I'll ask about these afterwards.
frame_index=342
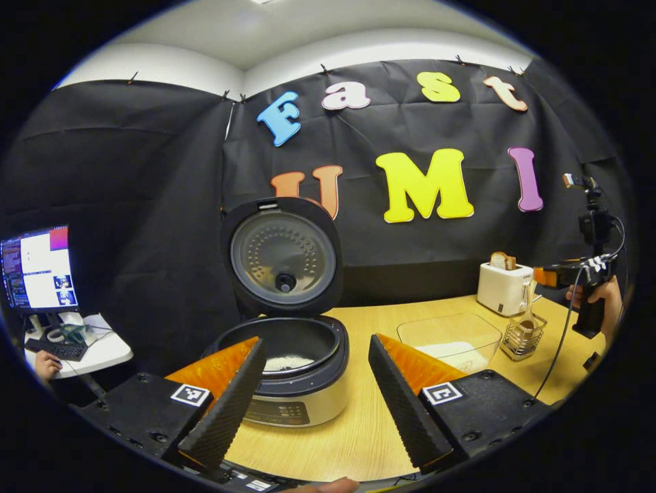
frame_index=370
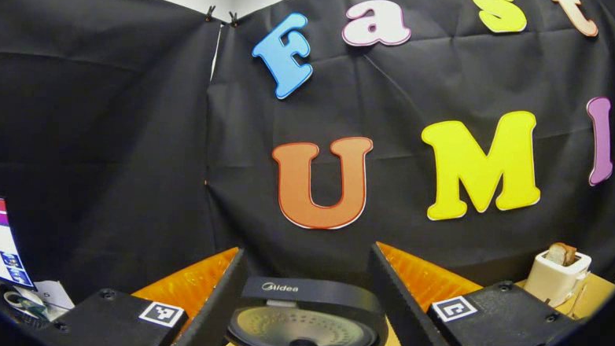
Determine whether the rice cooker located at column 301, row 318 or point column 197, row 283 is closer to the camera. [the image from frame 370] point column 197, row 283
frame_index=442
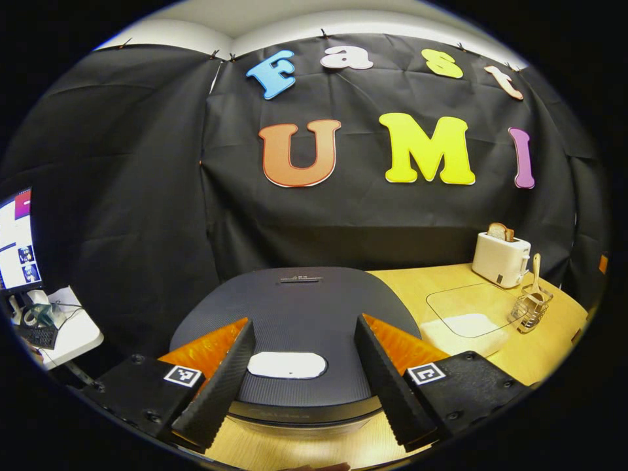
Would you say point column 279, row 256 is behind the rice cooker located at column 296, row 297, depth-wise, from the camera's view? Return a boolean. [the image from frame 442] true
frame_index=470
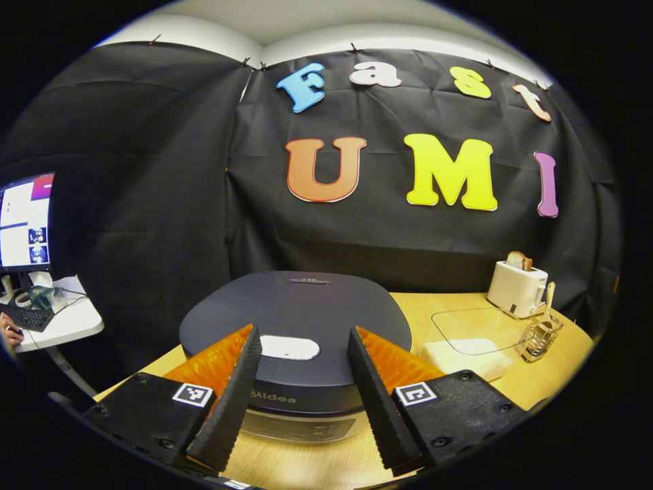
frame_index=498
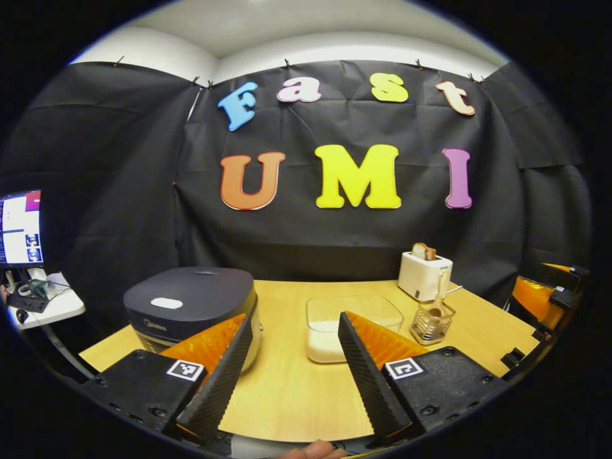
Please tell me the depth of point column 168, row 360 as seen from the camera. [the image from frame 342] 650 mm
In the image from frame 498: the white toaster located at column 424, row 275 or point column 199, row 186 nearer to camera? the white toaster located at column 424, row 275
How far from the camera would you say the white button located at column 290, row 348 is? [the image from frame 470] 134 mm
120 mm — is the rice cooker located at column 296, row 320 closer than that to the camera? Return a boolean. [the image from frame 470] false
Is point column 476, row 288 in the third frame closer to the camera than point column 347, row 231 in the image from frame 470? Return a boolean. true
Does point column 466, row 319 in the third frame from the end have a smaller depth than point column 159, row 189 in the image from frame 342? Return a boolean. true
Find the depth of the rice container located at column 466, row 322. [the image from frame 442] 308 mm
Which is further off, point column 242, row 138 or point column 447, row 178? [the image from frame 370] point column 242, row 138
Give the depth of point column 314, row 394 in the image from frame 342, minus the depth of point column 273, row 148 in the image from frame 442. -520 mm
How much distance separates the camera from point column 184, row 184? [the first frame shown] 787 mm
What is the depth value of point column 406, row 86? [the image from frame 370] 617 mm
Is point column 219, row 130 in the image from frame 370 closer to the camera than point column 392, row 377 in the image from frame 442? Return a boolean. false
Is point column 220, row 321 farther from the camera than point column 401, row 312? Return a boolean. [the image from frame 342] true
